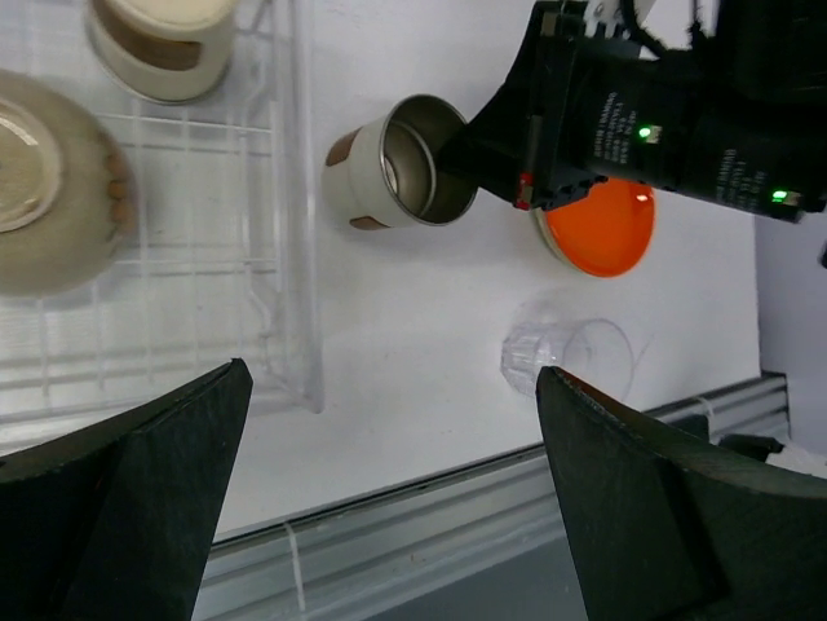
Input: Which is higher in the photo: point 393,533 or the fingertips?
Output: In the photo, the fingertips appear higher than point 393,533.
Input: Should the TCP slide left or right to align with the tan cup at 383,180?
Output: Looks like left.
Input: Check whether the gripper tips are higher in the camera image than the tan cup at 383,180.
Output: No.
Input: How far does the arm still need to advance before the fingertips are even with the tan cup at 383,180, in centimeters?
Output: The tan cup at 383,180: 17.3 cm.
